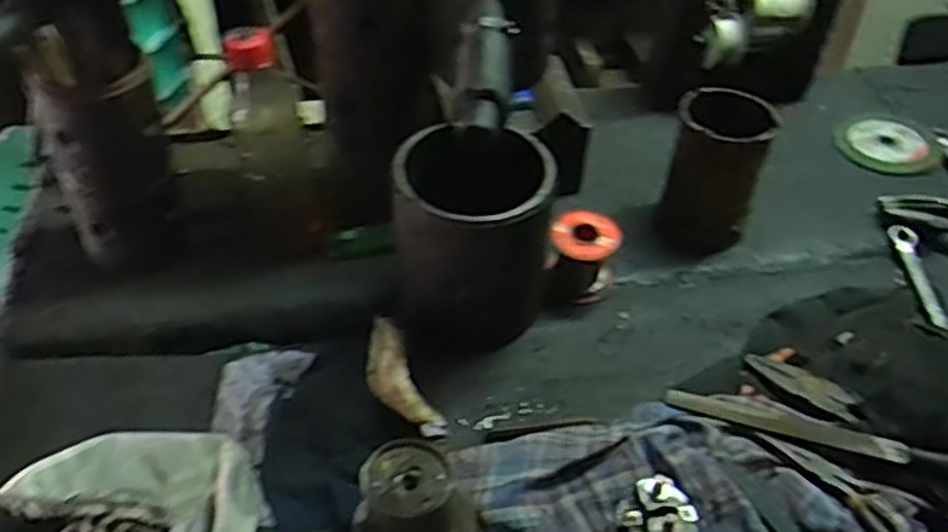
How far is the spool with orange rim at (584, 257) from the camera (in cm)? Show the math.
Edge pixels: (584, 209), (584, 304)
Actual size ≈ 7.4 cm
Apparent size = 304 - 209 = 95 px
Focal length ≈ 830 px
Depth = focal length · actual size / apparent size = 830 · 7.4 / 95 = 64.7 cm
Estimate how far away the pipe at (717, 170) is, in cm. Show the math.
Edge pixels: (733, 88), (696, 255)
Actual size ≈ 13.9 cm
Apparent size = √((733 - 696)² + (255 - 88)²) = 171 px
Depth = focal length · actual size / apparent size = 830 · 13.9 / 171 = 67.5 cm
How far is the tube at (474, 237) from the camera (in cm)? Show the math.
Edge pixels: (453, 125), (453, 350)
Actual size ≈ 16.2 cm
Apparent size = 350 - 125 = 225 px
Depth = focal length · actual size / apparent size = 830 · 16.2 / 225 = 59.8 cm
